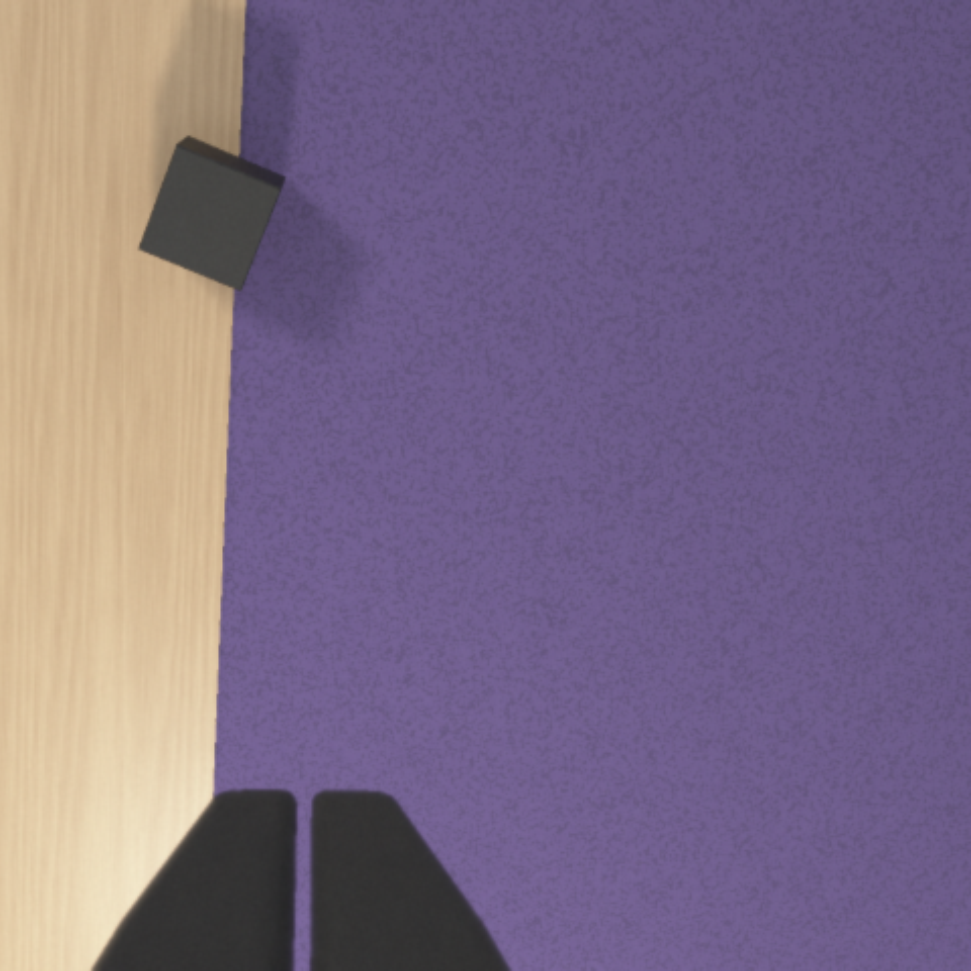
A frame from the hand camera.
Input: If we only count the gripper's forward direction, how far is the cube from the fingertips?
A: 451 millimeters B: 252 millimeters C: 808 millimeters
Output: B
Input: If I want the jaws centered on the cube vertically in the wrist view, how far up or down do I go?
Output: 13 millimeters up
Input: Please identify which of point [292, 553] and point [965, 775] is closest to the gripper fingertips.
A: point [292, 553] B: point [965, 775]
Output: A
